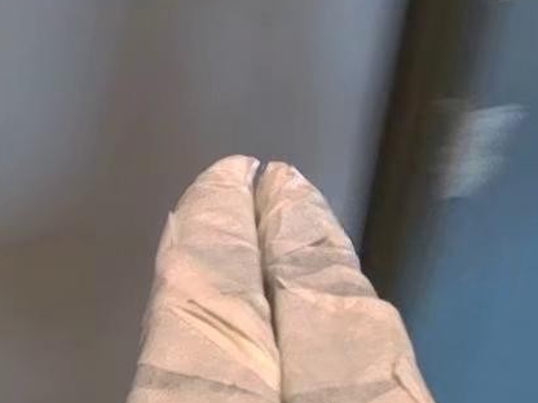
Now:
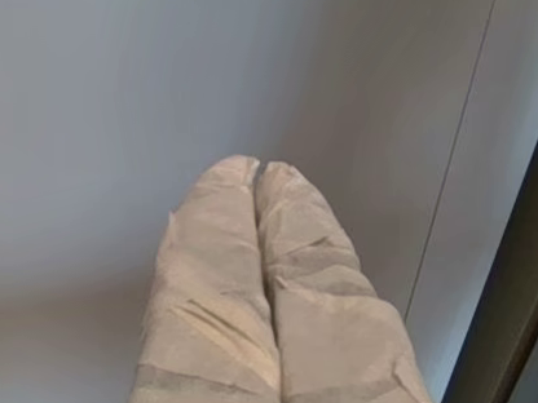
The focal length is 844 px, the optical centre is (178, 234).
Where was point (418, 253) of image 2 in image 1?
[301, 102]
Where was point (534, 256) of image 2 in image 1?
[408, 103]
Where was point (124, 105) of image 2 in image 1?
out of view
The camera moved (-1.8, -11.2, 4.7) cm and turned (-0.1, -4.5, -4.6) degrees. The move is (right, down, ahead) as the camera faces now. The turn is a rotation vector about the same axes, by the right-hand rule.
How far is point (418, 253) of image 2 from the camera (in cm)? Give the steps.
Match in image 1: (301, 102)
Lens distortion: small
Without the rotation = (301, 102) rotated by (0.1, 4.5, 4.6) degrees = (380, 112)
Shift in y = 112 - 253 = -141 px
Pixels from centre = 112 - 234 = -122 px
Depth = (focal length * move down - pixels from centre * move ahead) / shift = (844 * (-11.2) - (-122) * 4.7) / (-141) = (-9452.8 - (-573.4)) / (-141) = -8879.4 / (-141) = 63.0 cm
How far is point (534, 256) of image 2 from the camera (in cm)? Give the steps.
Match in image 1: (408, 103)
Lens distortion: small
Without the rotation = (408, 103) rotated by (0.1, 4.5, 4.6) degrees = (491, 120)
Shift in y = 120 - 256 = -136 px
Pixels from centre = 120 - 234 = -114 px
Depth = (focal length * move down - pixels from centre * move ahead) / shift = (844 * (-11.2) - (-114) * 4.7) / (-136) = (-9452.8 - (-535.8)) / (-136) = -8917 / (-136) = 65.6 cm
